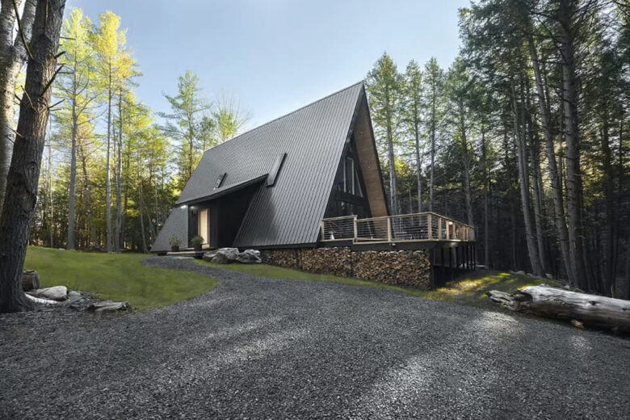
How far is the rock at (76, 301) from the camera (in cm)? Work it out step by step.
Edges: (75, 290), (75, 310)
Physical size ≈ 36.2 cm
Size in pixels = 310 - 290 = 20 px
Focal length ≈ 260 px
Distance from the camera = focal length × physical size / size in pixels = 260 × 36.2 / 20 = 470.6 cm
